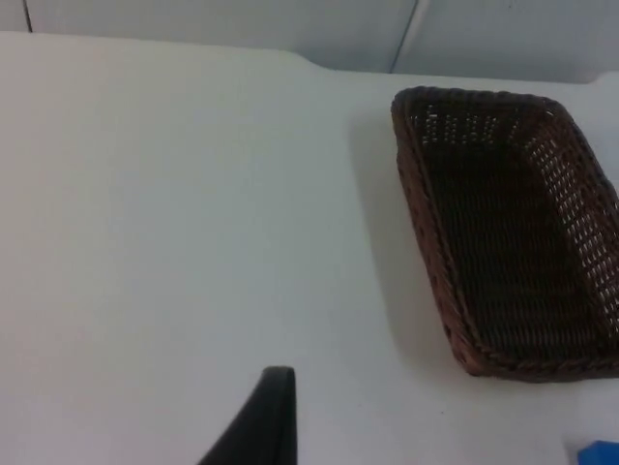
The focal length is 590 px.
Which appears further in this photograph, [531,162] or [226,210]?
[531,162]

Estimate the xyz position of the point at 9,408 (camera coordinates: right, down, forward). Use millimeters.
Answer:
(-197, 107, 387)

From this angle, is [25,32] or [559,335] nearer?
[559,335]

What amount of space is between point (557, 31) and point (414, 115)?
0.28 meters

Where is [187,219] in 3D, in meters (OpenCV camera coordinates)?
(-0.107, -0.020, 0.504)

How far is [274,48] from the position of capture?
66.6cm

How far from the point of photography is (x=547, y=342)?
497 millimetres

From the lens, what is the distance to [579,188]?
555 mm

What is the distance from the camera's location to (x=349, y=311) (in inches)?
19.04

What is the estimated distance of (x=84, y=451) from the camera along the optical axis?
38.1cm

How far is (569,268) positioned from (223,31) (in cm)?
42.3

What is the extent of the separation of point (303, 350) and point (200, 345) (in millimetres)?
77

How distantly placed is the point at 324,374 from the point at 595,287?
25.8 cm

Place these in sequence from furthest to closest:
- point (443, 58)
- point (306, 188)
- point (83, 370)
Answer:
point (443, 58)
point (306, 188)
point (83, 370)

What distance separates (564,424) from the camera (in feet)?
1.52

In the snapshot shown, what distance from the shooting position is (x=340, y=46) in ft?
2.22

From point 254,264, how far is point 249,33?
28.9cm

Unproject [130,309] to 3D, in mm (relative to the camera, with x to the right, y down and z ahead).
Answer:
(-137, 49, 445)

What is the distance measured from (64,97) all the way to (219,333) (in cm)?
28.2

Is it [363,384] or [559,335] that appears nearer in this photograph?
[363,384]

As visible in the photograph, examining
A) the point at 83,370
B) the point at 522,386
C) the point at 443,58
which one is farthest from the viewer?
the point at 443,58

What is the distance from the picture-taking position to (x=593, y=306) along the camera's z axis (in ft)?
1.71

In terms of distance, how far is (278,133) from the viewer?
0.59 meters
